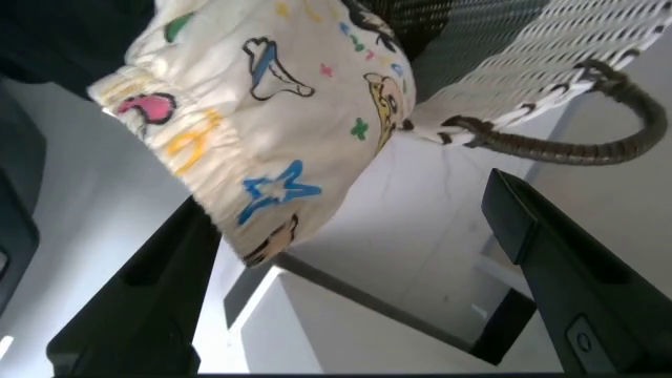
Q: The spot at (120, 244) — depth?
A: 56.8 centimeters
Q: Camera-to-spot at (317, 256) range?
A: 72.3 centimeters
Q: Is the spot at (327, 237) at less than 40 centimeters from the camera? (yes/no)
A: no
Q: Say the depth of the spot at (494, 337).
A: 93.7 centimeters
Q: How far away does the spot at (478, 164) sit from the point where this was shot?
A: 83.5 centimeters
